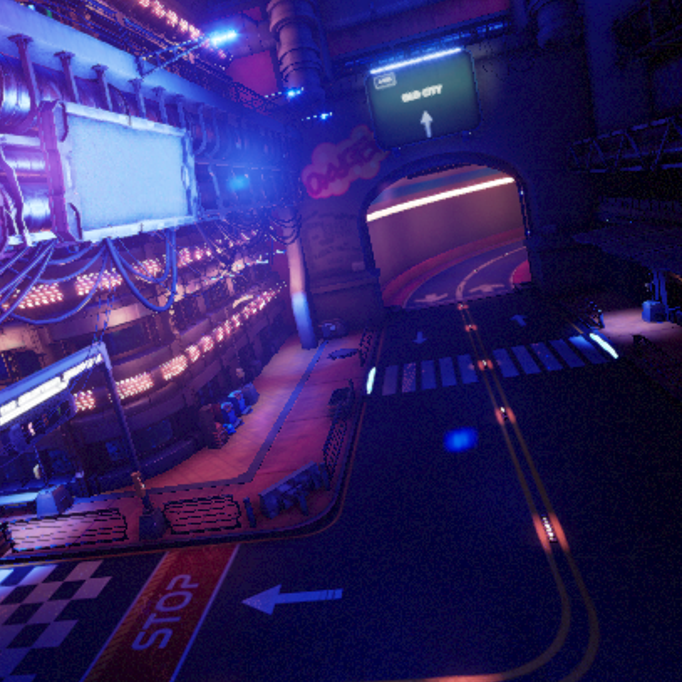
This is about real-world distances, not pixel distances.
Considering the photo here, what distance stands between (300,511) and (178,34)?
2933cm

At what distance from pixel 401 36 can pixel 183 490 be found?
114ft

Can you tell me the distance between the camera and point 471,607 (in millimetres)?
13981

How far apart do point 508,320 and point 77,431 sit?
2699cm

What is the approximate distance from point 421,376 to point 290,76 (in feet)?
71.7

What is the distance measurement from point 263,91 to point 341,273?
15.7 m

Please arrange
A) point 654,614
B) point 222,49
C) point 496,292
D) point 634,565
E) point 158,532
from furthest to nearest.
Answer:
point 496,292
point 222,49
point 158,532
point 634,565
point 654,614

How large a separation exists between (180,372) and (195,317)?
4699mm

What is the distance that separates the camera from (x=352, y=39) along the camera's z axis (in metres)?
38.7

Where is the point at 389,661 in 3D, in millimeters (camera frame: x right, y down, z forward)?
(1093, 7235, 13013)

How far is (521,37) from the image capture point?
35.2m

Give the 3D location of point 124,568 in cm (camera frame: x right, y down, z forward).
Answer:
(-727, 754, 1866)

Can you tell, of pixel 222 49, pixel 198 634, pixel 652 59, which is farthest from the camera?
pixel 222 49

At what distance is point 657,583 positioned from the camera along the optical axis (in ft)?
44.2

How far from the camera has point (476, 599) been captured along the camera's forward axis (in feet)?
46.6

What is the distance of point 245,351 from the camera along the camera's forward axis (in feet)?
118

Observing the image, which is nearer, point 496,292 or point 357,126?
point 357,126

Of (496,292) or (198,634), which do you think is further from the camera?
(496,292)

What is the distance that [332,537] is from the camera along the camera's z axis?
17903 millimetres

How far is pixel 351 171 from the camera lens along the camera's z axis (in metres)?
39.6

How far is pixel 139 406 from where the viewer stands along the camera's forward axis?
2419 cm

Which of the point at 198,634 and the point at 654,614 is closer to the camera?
the point at 654,614

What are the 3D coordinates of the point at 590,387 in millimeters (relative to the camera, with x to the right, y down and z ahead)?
(11067, 1963, 24286)
